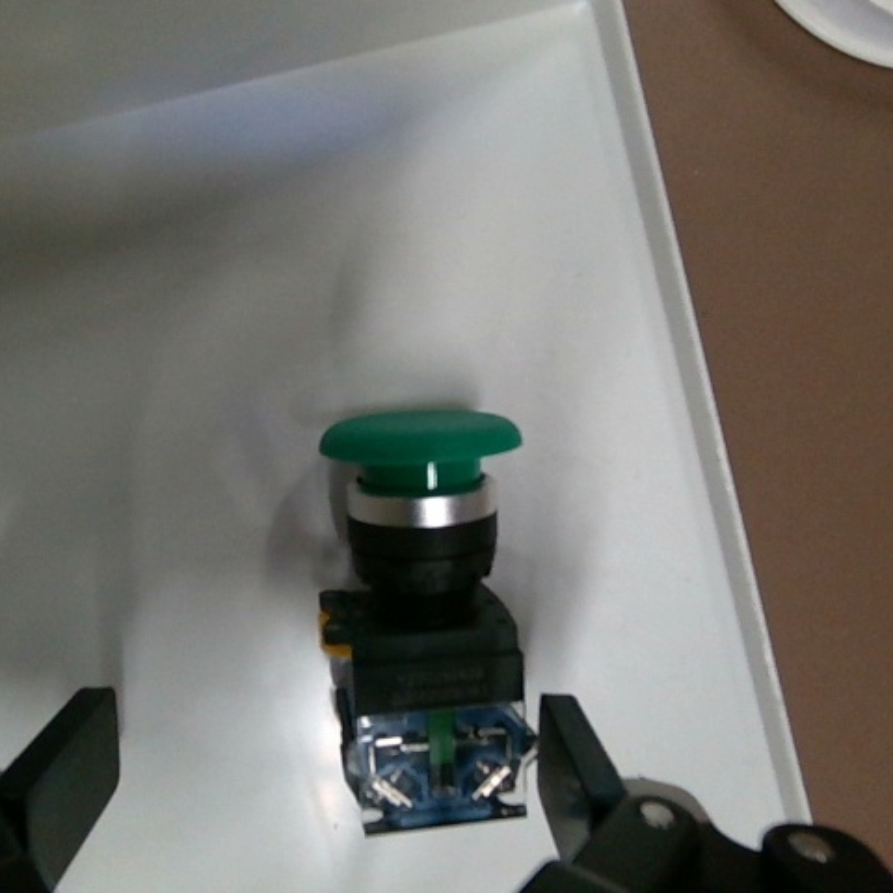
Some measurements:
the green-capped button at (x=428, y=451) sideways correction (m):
0.019 to the right
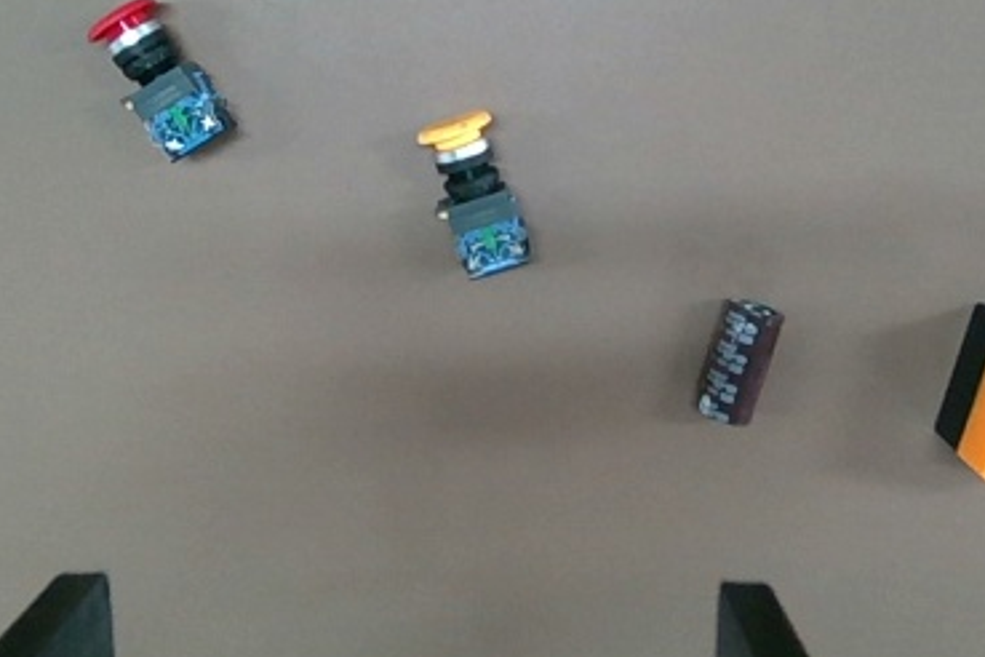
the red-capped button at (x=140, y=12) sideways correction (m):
0.159 to the left
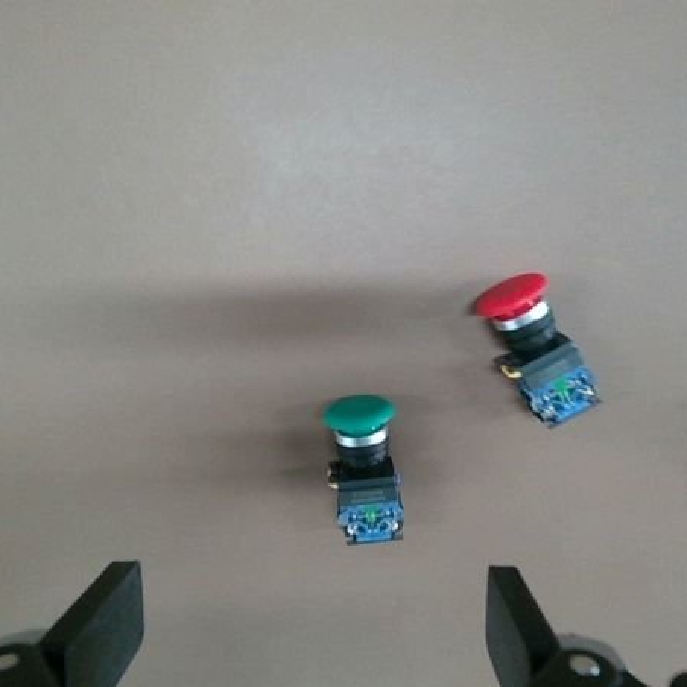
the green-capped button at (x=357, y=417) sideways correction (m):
0.011 to the right
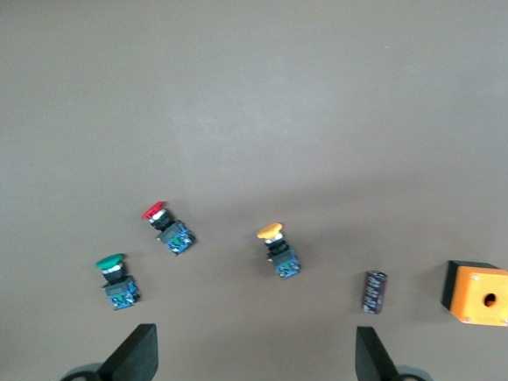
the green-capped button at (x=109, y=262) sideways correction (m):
0.243 to the left
